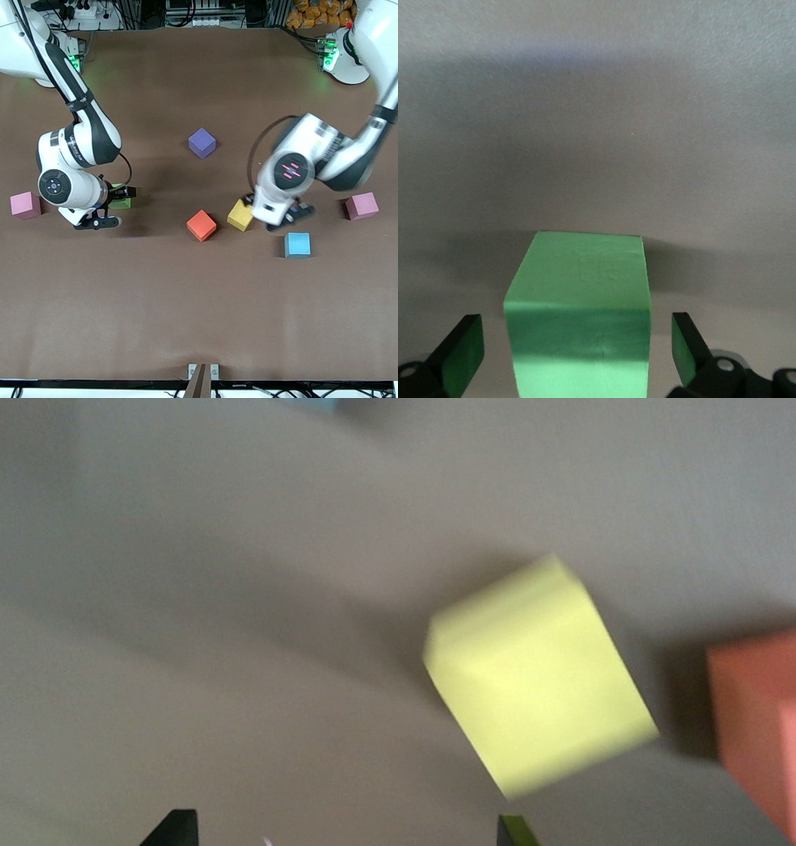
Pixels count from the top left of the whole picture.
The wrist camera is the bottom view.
Q: Would you say the yellow block near column 542, row 674 is left or right of the gripper?
A: Right
Q: I need the approach-axis distance from the fingertips to the yellow block near column 542, row 674.
A: 24 mm
Q: Seen from my wrist camera, is the yellow block near column 542, row 674 above or below my line, and how far?
A: 50 mm up
